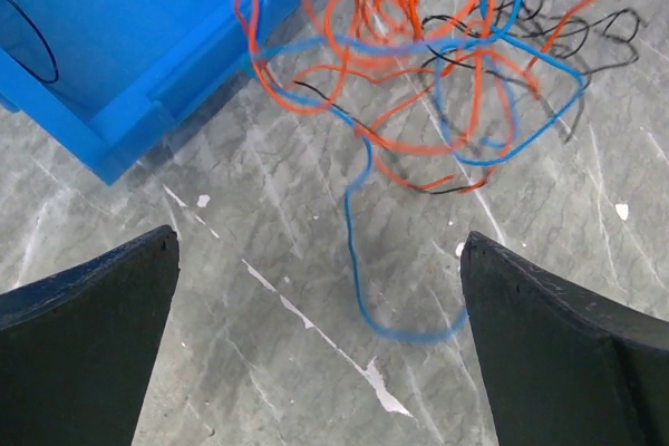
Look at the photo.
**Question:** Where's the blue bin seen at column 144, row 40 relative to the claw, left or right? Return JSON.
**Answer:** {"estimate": "left"}

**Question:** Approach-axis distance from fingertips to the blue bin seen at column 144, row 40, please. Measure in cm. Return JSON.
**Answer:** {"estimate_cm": 15.4}

